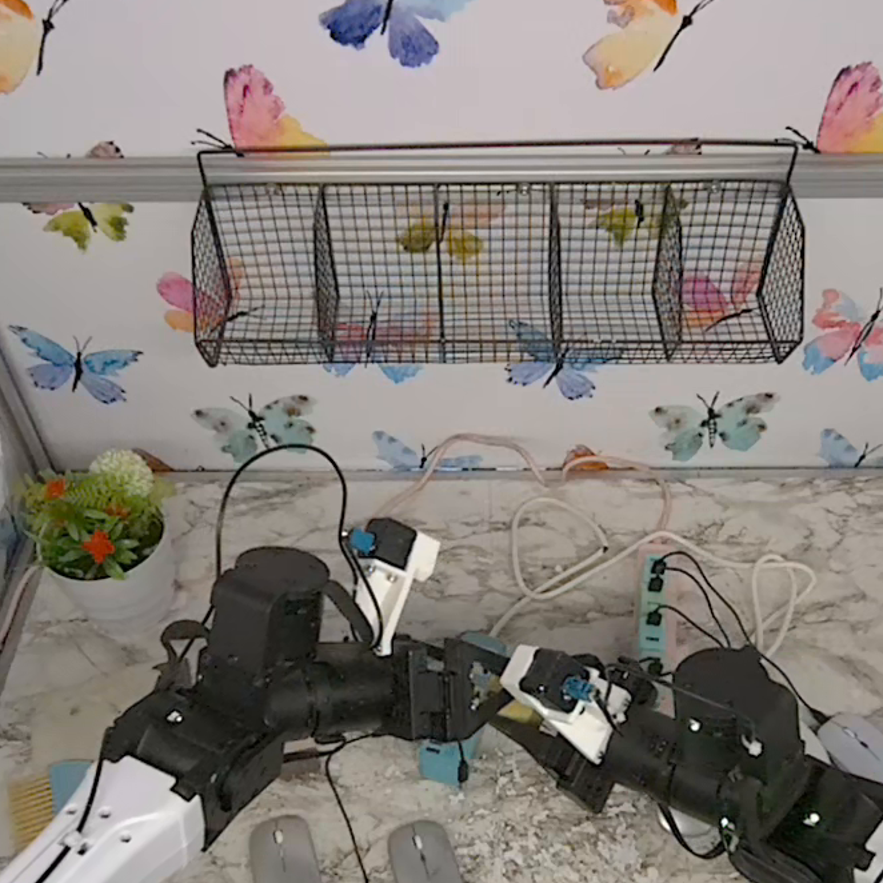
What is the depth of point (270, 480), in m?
1.246
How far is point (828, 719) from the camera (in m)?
1.009
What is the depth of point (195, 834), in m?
0.542
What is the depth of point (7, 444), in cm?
119.3
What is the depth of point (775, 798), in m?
0.609
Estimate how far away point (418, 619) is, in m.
1.102
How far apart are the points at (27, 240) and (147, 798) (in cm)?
72.9
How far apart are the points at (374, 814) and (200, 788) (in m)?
0.438
